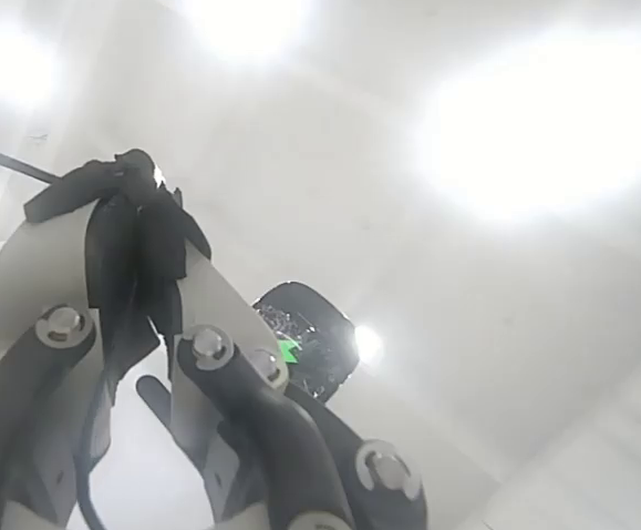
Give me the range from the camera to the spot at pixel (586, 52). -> 15.5 ft
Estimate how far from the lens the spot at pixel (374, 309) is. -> 17.3 ft
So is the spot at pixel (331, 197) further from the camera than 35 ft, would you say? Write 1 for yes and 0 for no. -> 0
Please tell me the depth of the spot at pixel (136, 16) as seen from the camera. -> 14.9 ft
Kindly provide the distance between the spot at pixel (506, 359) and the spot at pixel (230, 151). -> 10.1 ft
